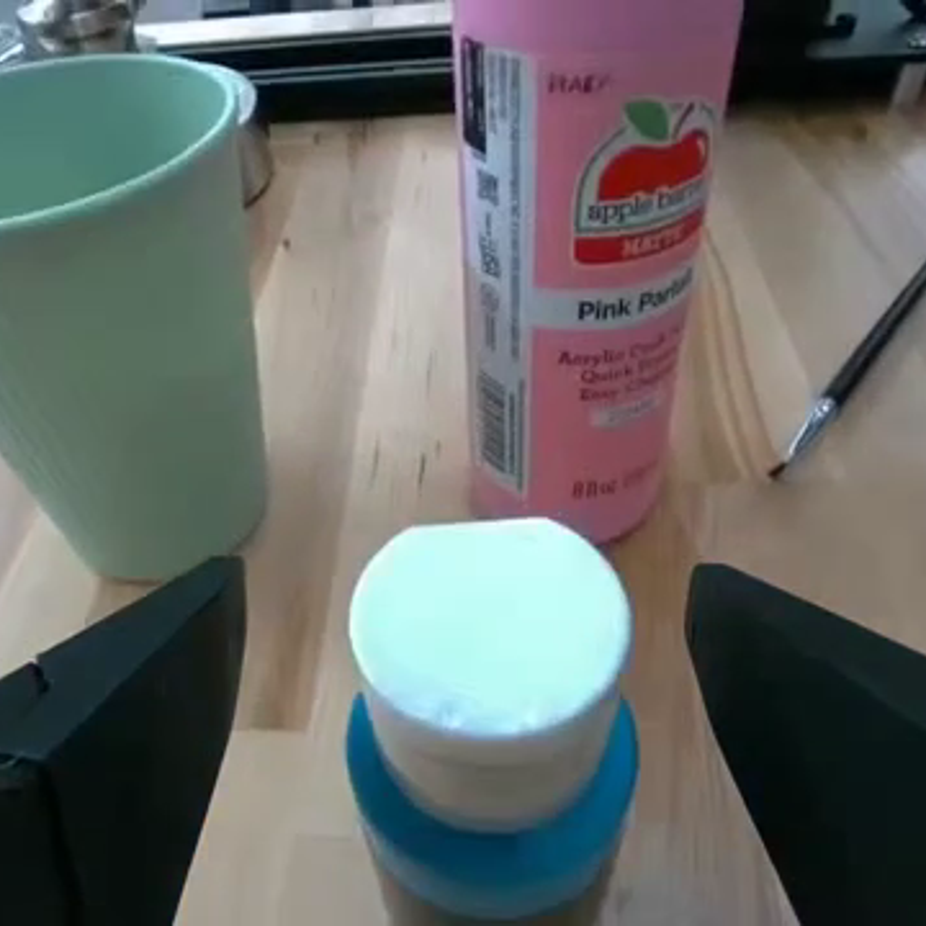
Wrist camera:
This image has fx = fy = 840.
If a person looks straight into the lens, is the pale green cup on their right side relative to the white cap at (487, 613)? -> yes
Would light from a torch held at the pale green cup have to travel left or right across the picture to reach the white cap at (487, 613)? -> right
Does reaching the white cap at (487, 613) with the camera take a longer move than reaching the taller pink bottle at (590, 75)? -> no
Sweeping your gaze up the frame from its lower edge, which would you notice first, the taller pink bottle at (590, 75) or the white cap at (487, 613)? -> the white cap
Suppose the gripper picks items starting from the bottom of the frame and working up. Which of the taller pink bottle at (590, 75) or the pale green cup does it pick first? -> the pale green cup
